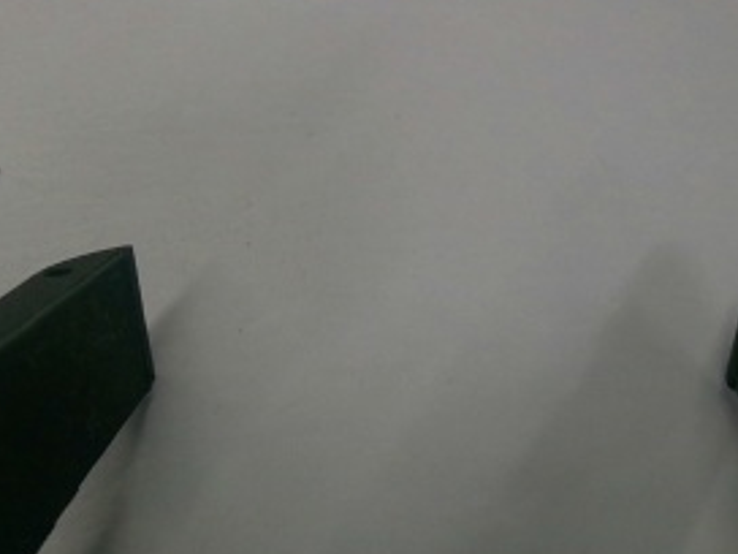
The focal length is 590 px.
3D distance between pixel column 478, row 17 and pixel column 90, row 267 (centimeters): 9.7
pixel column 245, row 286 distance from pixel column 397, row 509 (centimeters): 4.6
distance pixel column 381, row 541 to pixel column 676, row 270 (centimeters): 7.0
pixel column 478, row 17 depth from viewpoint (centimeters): 12.8
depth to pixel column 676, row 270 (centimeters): 10.4
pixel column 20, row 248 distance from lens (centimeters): 10.8
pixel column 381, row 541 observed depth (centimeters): 8.8
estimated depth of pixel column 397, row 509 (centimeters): 9.0
